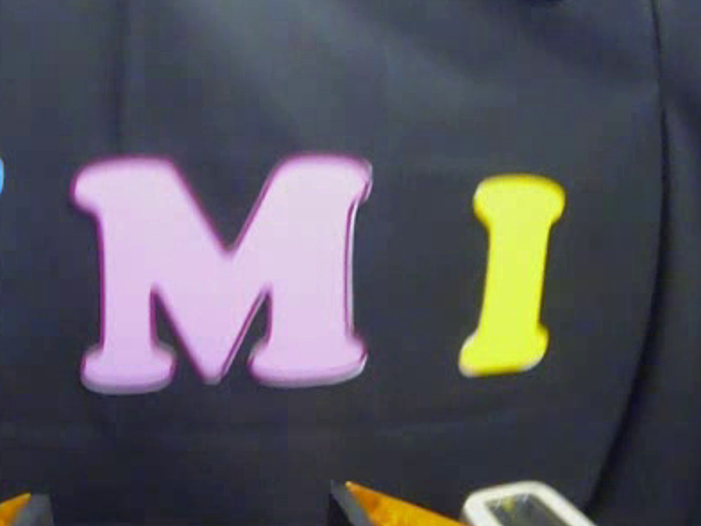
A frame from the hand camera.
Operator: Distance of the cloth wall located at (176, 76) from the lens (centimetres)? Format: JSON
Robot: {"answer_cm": 63.4}
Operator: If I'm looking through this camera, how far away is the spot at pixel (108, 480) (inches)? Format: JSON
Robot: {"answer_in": 24.8}
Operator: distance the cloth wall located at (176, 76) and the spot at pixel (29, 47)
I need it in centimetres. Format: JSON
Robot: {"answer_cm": 19.1}
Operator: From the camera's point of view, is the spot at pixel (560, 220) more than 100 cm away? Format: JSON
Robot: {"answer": false}
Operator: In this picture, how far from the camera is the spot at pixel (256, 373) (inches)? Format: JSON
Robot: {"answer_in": 26.8}
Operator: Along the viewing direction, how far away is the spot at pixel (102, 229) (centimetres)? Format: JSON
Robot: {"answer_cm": 61.7}
